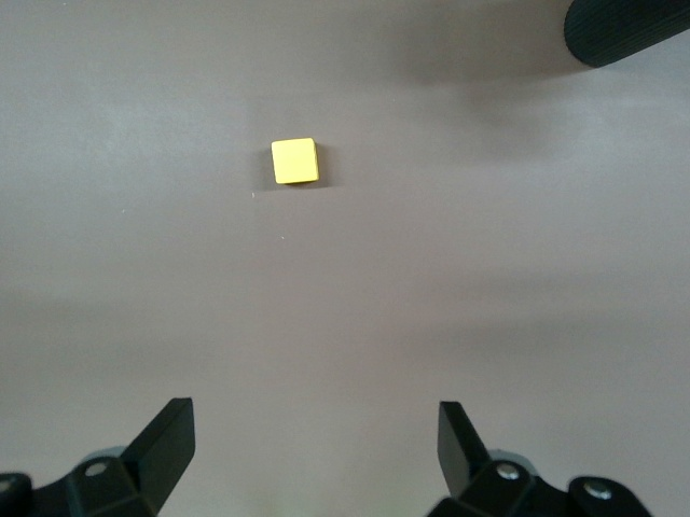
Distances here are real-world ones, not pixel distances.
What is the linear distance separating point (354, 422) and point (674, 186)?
0.550 metres

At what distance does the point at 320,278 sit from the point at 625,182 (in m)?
0.430

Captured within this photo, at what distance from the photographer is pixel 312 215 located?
556 millimetres

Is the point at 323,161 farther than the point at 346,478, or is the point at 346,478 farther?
the point at 346,478

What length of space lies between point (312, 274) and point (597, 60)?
444 millimetres

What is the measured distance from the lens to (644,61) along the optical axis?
0.527 metres

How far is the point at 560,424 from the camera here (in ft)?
2.021

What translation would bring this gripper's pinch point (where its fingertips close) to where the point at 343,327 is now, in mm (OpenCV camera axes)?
(5, 35, 421)

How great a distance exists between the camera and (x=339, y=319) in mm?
582

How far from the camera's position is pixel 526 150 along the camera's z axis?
544mm

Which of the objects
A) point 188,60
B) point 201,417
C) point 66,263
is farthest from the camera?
point 201,417

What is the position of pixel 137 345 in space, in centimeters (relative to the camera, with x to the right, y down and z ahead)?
(-29.6, 12.0, 58.4)

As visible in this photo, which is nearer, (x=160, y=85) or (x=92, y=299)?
(x=160, y=85)

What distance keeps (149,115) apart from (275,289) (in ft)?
0.906

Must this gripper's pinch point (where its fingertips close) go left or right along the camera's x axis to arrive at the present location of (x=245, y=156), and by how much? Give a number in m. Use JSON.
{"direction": "left", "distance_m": 0.122}

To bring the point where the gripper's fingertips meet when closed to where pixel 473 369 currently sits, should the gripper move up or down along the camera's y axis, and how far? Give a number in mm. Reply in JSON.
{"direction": "down", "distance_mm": 98}

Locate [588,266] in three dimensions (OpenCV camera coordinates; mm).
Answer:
(333, 9, 574)

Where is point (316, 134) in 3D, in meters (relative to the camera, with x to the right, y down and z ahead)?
(-0.040, -0.163, 0.538)

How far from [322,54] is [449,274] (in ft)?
1.081

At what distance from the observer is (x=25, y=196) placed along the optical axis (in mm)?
545

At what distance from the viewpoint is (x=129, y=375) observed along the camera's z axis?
592 mm

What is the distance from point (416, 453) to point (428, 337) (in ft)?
0.605

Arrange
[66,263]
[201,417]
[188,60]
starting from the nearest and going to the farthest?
[188,60] → [66,263] → [201,417]

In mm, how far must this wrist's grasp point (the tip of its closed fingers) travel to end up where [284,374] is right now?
451

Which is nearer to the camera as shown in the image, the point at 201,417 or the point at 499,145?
the point at 499,145

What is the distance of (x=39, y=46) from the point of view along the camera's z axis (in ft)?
1.681

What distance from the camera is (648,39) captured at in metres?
0.425
